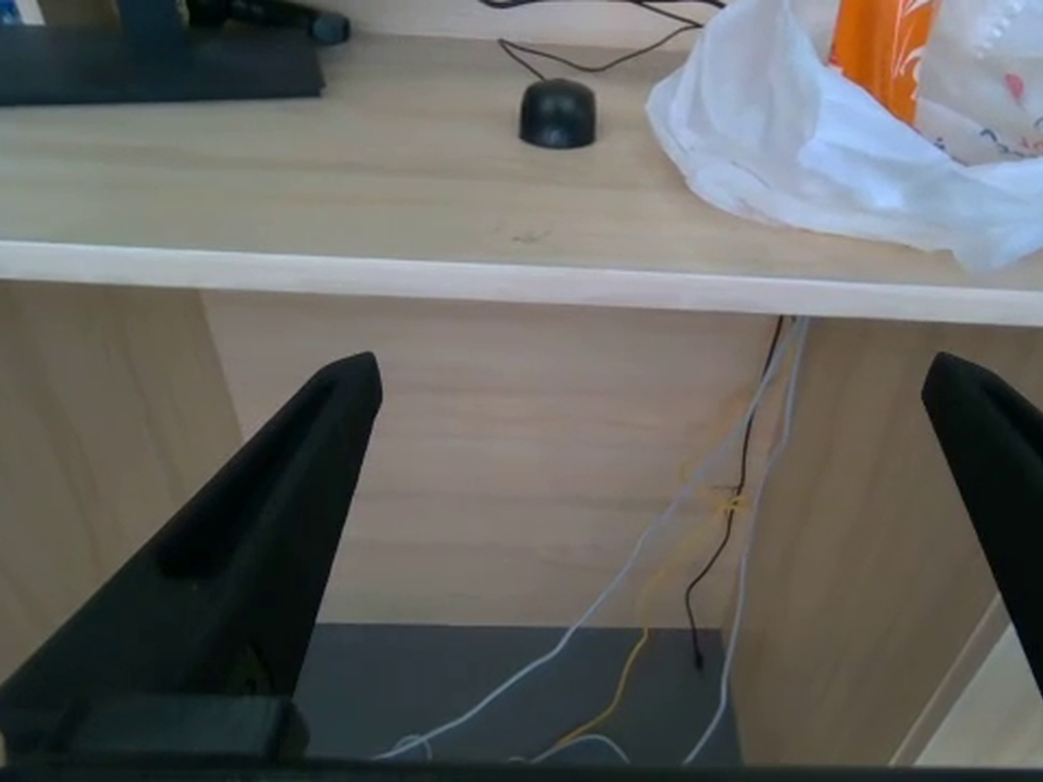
Which half of the photo, right or left, would you crop off to get rid of the white shopping bag at (994, 183)? Format: JSON -> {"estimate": "right"}
If a robot asked for the rightmost of the orange drink bottle at (878, 33) and the black mouse at (555, 109) picked the orange drink bottle at (878, 33), did it make a mistake? Format: JSON -> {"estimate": "no"}
If the arm slides the orange drink bottle at (878, 33) to the left in the image, does that move it away from or toward the black mouse at (555, 109)? Format: JSON -> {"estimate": "toward"}
To move the white shopping bag at (994, 183) toward the frame edge it is already nearest, should the wrist yaw left or right? Format: JSON -> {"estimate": "left"}
